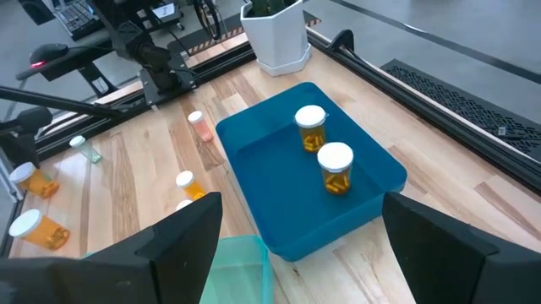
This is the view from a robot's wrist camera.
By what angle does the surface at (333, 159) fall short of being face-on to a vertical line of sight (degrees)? 5
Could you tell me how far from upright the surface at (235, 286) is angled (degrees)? 88
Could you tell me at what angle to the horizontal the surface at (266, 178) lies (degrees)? 1
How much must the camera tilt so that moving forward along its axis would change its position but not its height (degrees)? 45
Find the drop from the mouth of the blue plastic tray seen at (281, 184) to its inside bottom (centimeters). 6.5
